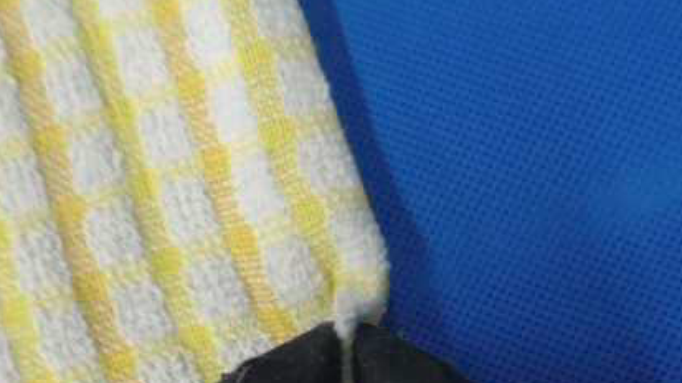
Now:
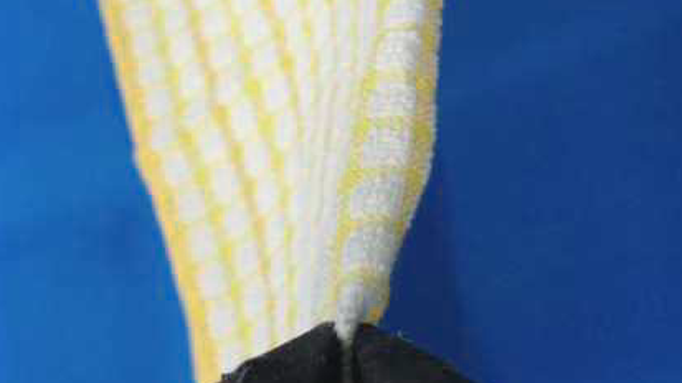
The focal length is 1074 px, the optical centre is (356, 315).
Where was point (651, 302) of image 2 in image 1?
out of view
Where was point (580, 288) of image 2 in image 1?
out of view
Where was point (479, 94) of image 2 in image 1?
out of view
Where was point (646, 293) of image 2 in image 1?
out of view
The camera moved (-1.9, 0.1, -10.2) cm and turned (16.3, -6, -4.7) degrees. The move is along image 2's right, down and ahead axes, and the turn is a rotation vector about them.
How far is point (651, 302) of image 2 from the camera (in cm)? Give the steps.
Same point in image 1: out of view, so can't triangulate
Depth by eye: about 28.2 cm
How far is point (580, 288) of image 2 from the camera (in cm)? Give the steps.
Same point in image 1: out of view, so can't triangulate
Depth by eye: about 29.0 cm
